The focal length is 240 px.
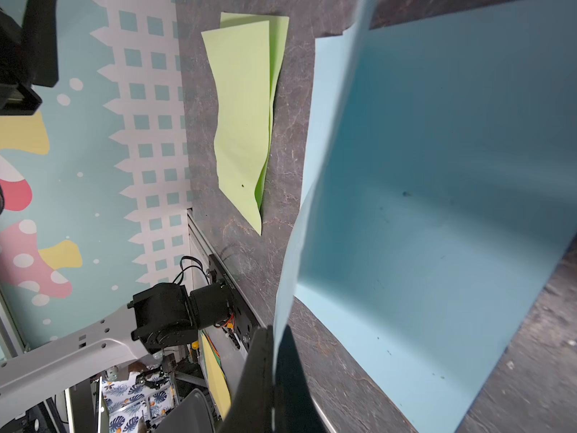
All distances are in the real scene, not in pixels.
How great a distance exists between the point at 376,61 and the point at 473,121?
62mm

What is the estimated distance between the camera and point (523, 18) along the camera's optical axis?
3.72 inches

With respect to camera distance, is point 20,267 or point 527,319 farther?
point 20,267

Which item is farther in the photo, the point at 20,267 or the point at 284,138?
the point at 20,267

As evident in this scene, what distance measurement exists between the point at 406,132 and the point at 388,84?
28 millimetres

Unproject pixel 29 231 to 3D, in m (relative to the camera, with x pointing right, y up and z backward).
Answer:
(-0.549, -0.031, -0.468)

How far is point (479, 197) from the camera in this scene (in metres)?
0.116

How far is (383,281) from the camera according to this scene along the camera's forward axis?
166 millimetres

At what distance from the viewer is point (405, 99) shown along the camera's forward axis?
0.133 metres

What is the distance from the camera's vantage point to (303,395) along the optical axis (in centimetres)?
6.7

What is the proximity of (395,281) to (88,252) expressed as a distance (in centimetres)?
67.3

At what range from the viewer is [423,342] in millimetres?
151

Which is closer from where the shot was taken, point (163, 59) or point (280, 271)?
point (280, 271)

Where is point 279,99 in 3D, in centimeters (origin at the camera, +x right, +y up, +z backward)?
(-0.9, 10.3, -22.5)

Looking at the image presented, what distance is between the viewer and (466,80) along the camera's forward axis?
111 millimetres

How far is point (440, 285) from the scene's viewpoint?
0.449ft

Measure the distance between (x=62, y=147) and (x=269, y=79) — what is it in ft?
1.650
